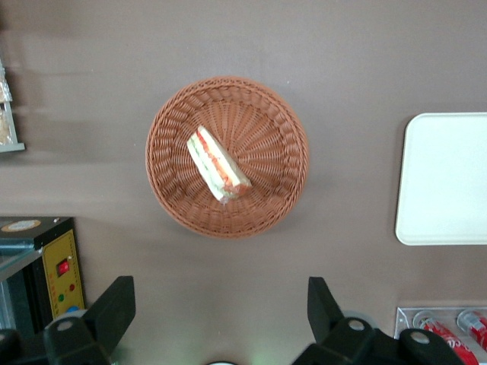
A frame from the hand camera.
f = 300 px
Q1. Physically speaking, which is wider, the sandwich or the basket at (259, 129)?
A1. The basket

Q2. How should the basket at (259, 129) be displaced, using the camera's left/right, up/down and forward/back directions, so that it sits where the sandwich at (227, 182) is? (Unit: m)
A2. Left 0.056m, then down 0.102m, then back 0.089m

